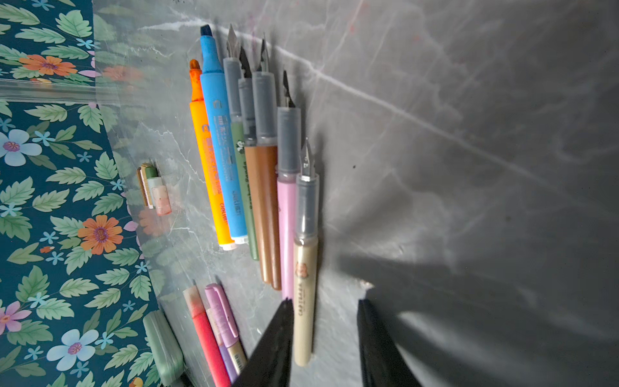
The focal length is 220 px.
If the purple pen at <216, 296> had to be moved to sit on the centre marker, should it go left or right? Right
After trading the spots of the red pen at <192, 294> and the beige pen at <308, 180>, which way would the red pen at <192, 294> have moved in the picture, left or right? Right
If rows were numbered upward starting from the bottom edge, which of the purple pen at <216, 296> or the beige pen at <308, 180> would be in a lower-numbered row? The purple pen
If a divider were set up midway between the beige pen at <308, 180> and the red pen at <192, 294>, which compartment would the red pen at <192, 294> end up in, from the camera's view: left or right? Left
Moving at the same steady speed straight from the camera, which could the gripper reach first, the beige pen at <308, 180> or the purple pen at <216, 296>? The beige pen
